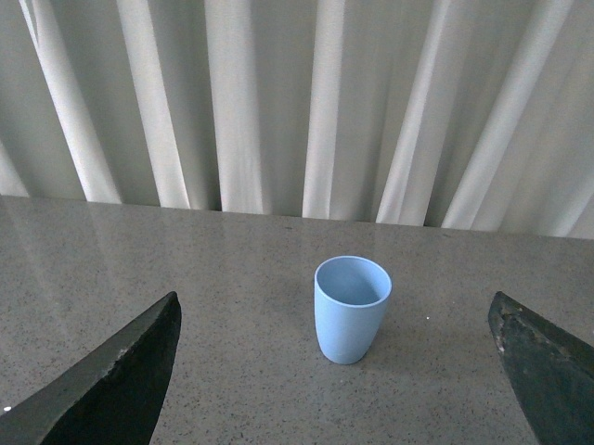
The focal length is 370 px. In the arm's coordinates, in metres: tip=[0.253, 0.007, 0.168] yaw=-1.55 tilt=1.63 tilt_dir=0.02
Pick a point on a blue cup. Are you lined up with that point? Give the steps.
Blue cup: at (350, 308)
Going straight down, the gripper lands: below the image
Error right in the image ~ 0.047 m
Error up in the image ~ 0.195 m
Image right, in the arm's axes = (cos(yaw), sin(yaw)) = (cos(-1.55), sin(-1.55)) = (0.021, -1.000)
Image up, in the arm's axes = (-sin(yaw), cos(yaw)) = (1.000, 0.021)
Move = error right * image right + error up * image up = 0.047 * (0.021, -1.000) + 0.195 * (1.000, 0.021) = (0.196, -0.043) m
Goal = tip + move = (0.253, 0.007) + (0.196, -0.043) = (0.449, -0.036) m
Distance to move = sqrt(0.196**2 + (-0.043)**2) = 0.201 m
Lined up (within 0.02 m)? 0.201 >= 0.02, so no
